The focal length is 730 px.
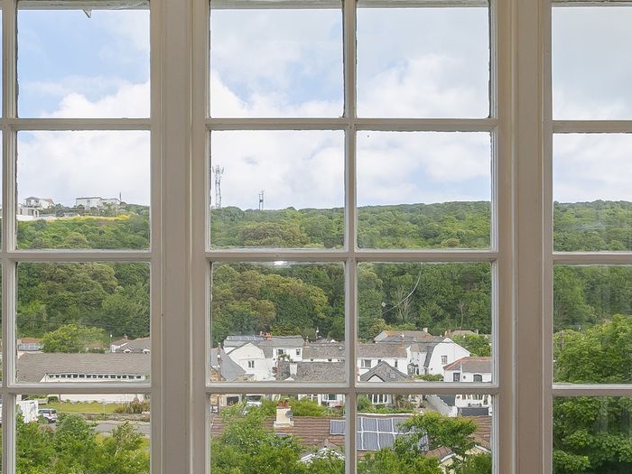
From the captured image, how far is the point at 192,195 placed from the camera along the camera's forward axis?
6.11 ft

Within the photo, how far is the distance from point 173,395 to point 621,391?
3.73 ft

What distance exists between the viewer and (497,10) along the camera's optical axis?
196 centimetres

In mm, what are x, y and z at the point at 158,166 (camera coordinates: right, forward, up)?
(-398, 1854, 172)

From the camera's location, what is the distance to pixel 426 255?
6.16 feet

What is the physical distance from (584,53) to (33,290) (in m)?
1.56

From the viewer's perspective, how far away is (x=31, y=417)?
183 centimetres

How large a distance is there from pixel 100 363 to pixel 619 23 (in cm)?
162

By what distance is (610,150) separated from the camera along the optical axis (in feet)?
6.37

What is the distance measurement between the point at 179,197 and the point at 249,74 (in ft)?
1.28

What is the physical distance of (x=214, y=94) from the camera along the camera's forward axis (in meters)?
1.95

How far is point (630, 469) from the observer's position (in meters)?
1.84

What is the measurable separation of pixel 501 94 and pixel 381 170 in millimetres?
358

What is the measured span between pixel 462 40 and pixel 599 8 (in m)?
0.36

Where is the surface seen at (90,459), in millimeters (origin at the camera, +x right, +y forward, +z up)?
(-590, 1834, -583)

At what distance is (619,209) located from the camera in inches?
75.6

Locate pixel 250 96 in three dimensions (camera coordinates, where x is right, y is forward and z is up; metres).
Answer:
(-0.17, 1.95, 0.36)

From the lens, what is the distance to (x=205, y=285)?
1863mm
